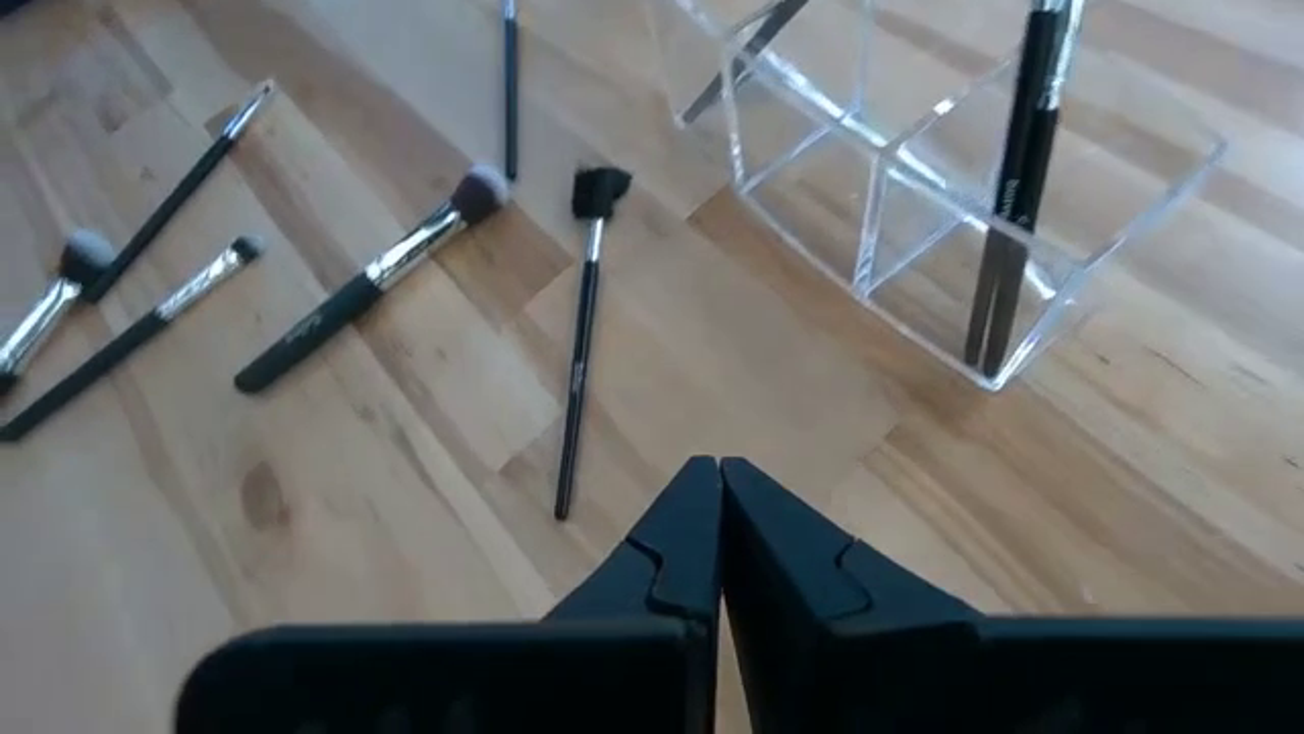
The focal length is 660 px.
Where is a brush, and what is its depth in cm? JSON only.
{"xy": [477, 200], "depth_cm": 29.3}
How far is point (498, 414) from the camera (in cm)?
25.3
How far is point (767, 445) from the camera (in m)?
0.230
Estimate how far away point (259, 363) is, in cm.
27.7
